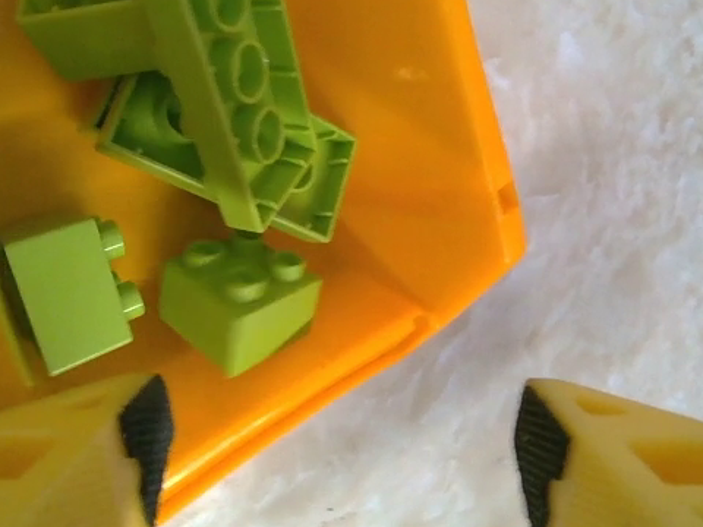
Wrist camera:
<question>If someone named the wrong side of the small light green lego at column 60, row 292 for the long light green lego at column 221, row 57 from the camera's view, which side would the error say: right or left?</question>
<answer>left</answer>
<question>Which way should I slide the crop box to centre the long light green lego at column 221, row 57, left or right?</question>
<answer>left</answer>
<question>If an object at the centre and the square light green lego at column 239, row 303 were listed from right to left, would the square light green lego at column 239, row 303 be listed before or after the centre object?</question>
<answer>after</answer>
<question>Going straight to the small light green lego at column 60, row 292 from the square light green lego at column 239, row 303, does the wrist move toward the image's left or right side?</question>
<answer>left</answer>
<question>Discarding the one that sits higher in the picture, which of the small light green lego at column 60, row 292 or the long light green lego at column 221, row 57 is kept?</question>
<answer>the small light green lego</answer>
